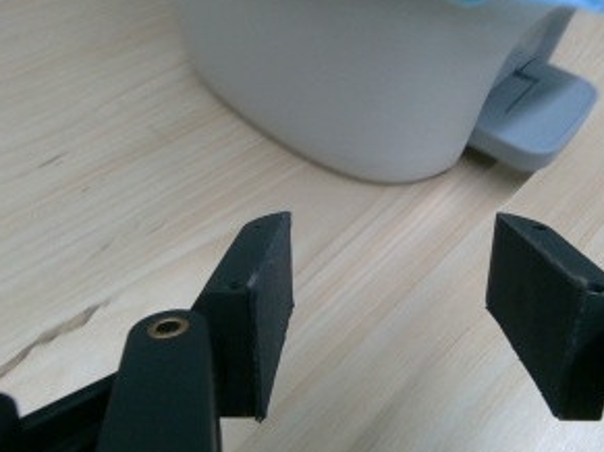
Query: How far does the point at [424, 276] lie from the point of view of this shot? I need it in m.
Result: 0.176
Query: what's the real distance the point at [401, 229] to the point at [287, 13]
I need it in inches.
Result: 3.8
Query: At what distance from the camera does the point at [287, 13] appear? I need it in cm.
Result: 16.3
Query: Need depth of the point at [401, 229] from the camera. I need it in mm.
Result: 191
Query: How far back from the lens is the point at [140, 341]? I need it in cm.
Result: 6.7
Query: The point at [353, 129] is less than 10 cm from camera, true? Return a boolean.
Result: false
